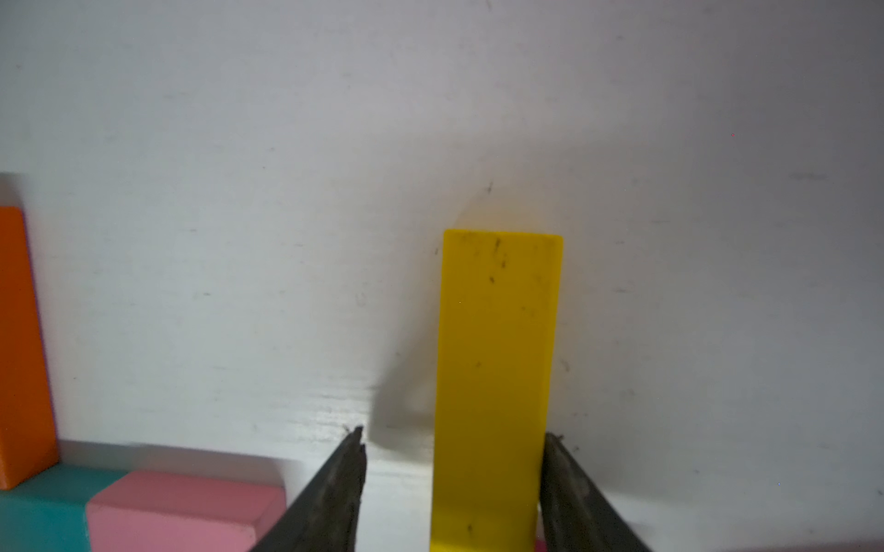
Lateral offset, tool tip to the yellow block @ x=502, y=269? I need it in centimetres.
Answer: right 1.0 cm
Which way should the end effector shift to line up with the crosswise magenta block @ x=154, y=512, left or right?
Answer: left
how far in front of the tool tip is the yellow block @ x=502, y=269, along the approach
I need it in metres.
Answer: 0.010 m
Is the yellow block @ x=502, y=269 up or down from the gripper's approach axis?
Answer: up
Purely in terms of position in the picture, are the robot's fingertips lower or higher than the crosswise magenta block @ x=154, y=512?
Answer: higher
